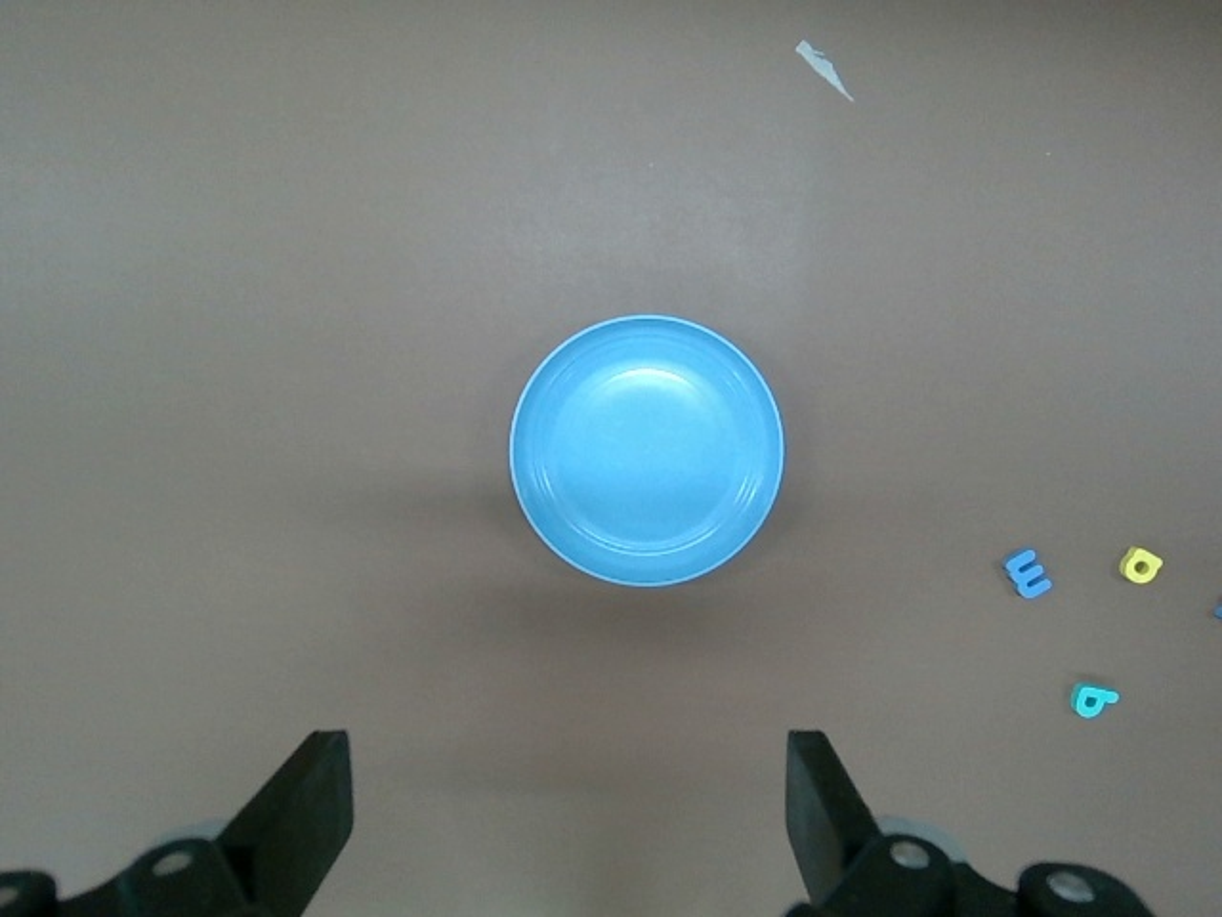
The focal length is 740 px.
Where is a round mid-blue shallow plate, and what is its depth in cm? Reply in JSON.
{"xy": [646, 438], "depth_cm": 55.0}
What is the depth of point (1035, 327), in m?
0.54
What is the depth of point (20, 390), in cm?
55.5
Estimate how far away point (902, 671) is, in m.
0.58
